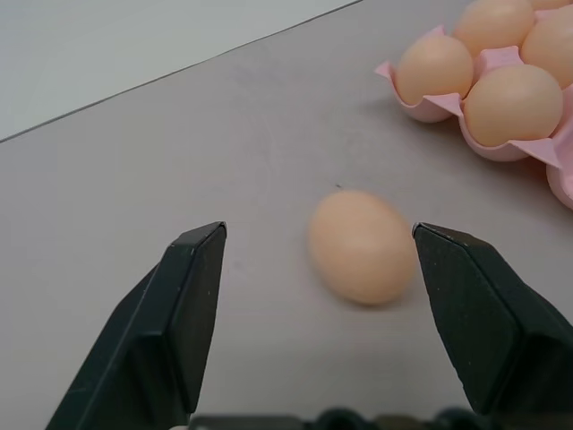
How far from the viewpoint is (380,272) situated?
0.403 feet

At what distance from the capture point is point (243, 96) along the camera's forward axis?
23.7 cm

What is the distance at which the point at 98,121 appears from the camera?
242mm

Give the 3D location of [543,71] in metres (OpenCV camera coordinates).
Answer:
(0.112, -0.064, 0.152)

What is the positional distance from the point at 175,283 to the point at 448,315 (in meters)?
0.06

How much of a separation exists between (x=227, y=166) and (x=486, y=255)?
0.15 m

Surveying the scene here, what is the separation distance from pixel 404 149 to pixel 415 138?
1.1 cm

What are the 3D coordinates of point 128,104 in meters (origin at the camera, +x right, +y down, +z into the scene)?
(-0.112, -0.080, 0.250)

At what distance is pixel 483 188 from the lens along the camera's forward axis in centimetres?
16.7

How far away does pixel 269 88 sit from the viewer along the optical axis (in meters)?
0.24

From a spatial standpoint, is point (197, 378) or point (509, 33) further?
point (509, 33)

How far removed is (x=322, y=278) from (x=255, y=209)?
5.2 centimetres

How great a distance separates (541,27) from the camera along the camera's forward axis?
16.8cm

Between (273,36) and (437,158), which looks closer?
(437,158)

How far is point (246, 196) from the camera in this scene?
18.2 cm

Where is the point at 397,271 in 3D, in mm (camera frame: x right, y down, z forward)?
(39, 19, 123)

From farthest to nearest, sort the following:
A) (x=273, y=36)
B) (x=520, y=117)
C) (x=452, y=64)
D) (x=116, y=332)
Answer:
(x=273, y=36), (x=452, y=64), (x=520, y=117), (x=116, y=332)

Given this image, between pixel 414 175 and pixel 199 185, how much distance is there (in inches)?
4.42

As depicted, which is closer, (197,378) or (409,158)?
(197,378)

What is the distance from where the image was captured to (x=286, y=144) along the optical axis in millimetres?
203

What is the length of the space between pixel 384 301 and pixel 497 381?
62 mm

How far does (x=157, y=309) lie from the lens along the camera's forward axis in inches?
2.45

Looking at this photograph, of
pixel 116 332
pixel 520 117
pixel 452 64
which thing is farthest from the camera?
pixel 452 64
